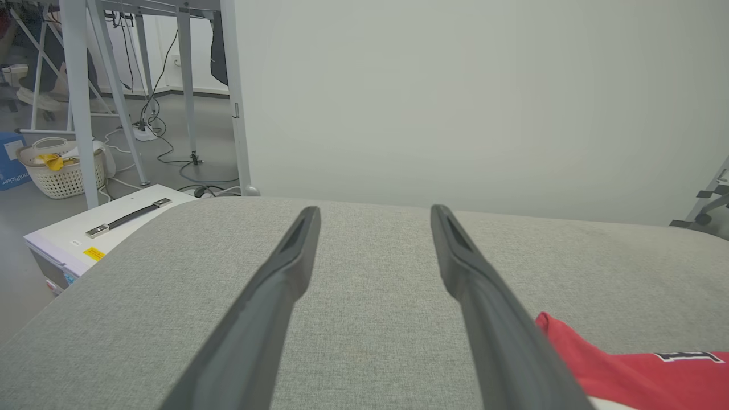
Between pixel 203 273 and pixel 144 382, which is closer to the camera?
pixel 144 382

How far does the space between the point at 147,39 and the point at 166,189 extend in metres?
1.975

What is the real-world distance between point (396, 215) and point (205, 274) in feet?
0.843

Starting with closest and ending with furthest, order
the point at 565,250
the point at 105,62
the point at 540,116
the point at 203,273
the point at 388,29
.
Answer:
1. the point at 203,273
2. the point at 565,250
3. the point at 388,29
4. the point at 540,116
5. the point at 105,62

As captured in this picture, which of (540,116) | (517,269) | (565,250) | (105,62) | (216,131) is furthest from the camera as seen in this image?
(216,131)

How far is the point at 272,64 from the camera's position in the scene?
544 millimetres

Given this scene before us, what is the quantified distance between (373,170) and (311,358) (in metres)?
0.465

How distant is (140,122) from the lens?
4.950 feet

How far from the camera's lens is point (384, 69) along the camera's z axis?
53.5cm

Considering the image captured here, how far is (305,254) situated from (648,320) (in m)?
0.373

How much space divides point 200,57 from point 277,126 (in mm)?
2124

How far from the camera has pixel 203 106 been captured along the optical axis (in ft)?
7.047

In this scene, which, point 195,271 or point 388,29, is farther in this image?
point 388,29

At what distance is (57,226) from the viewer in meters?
0.566

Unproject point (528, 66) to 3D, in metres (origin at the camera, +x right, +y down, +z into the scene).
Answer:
(0.311, -0.243, 0.513)

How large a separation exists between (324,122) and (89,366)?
50.4cm

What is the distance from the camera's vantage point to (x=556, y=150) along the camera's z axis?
1.906 ft

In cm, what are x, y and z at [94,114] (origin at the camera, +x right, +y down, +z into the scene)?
(-170.6, -51.4, 168.9)

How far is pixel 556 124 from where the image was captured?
558 millimetres

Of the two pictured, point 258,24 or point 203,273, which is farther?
point 258,24

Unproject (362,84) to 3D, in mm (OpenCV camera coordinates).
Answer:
(-1, -221, 550)

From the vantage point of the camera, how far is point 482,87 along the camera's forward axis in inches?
21.14

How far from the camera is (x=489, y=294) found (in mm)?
71
